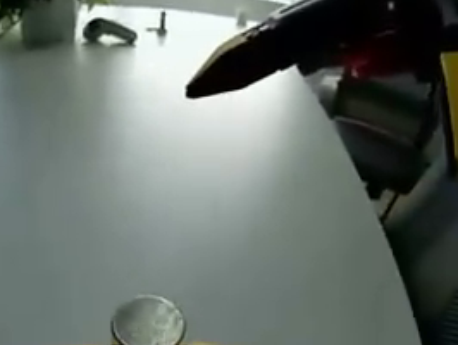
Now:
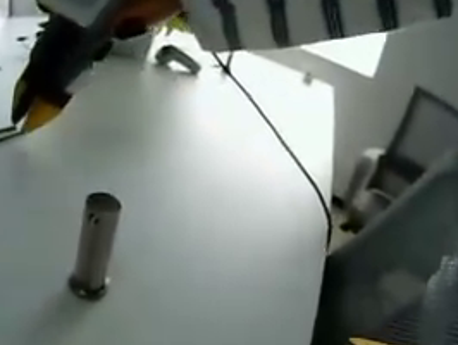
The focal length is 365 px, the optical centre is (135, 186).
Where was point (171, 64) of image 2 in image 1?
[102, 39]
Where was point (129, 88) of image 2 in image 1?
[64, 78]
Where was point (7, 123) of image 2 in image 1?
out of view
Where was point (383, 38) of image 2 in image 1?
out of view
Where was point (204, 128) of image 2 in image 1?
[171, 102]
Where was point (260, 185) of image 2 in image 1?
[269, 158]
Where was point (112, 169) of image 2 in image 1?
[88, 195]
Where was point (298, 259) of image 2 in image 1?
[357, 247]
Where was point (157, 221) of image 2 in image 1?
[178, 259]
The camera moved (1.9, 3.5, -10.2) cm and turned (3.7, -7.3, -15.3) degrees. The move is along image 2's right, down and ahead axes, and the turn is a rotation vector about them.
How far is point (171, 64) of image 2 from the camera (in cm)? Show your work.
Same point in image 1: (102, 39)
Lens distortion: too large to triangulate
Depth: about 93.7 cm
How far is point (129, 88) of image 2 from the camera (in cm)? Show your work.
Same point in image 1: (64, 78)
Lens distortion: too large to triangulate
Depth: about 63.9 cm
